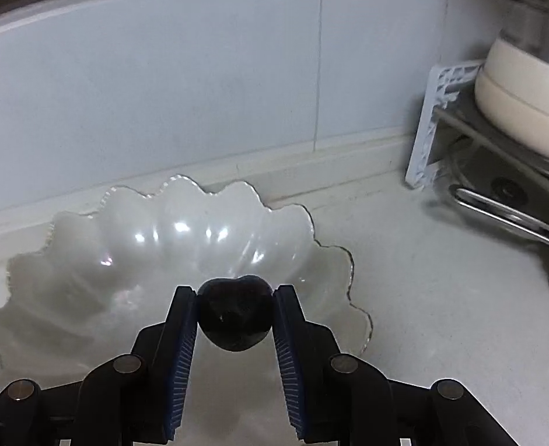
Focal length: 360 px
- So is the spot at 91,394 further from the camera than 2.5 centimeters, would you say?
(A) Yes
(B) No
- A
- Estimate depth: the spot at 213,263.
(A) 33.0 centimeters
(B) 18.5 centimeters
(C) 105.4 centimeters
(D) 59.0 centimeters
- A
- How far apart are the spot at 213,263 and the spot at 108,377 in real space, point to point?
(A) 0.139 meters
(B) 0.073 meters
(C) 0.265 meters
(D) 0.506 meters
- C
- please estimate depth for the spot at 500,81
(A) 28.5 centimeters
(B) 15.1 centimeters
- A
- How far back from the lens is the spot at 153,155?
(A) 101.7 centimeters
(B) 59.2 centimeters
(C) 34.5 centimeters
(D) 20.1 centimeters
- C
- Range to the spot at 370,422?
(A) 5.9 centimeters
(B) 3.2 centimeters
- A
